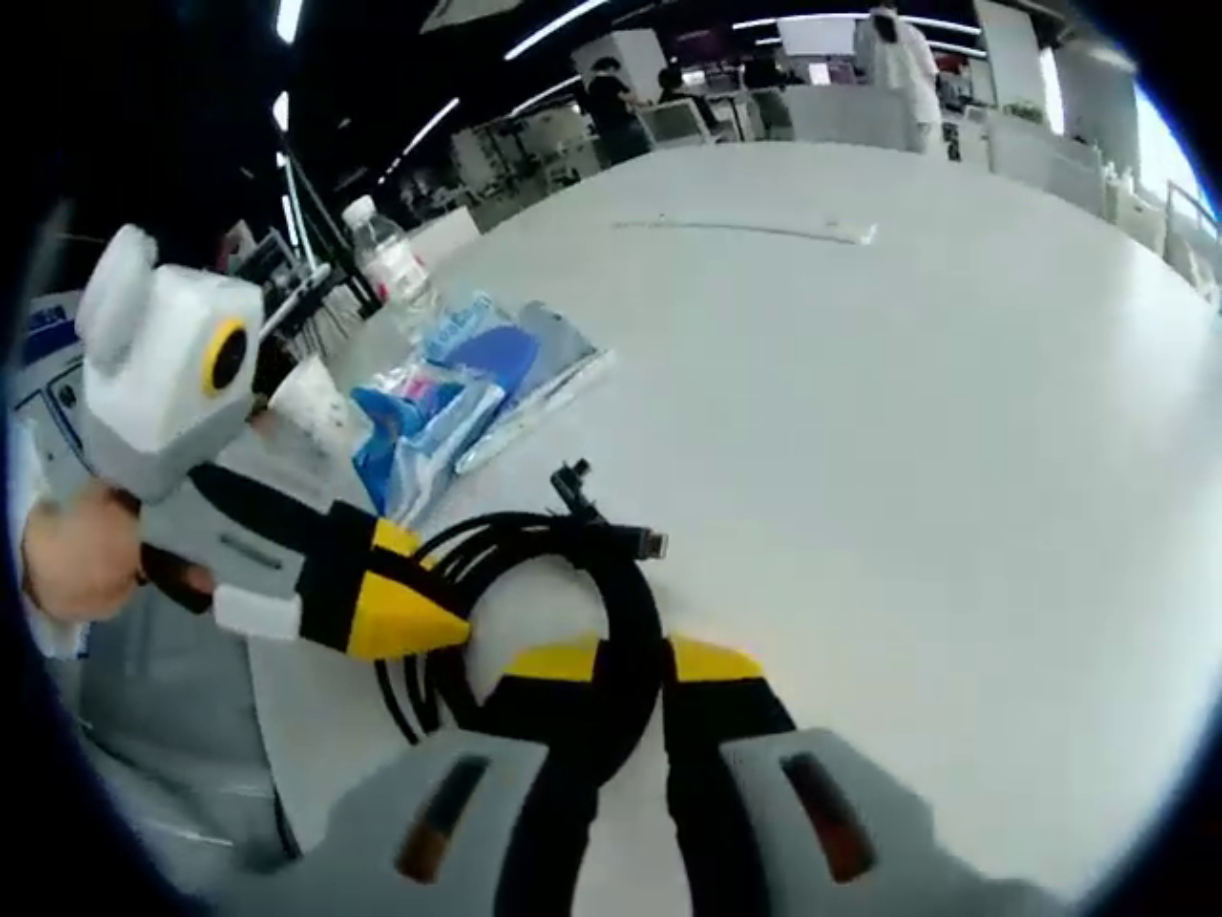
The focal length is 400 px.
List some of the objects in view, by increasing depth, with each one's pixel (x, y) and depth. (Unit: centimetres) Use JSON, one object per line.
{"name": "blue plastic packet", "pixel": [430, 413], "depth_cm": 19.2}
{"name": "white paper cup", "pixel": [308, 398], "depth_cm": 25.7}
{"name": "clear plastic bottle", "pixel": [384, 253], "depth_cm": 28.7}

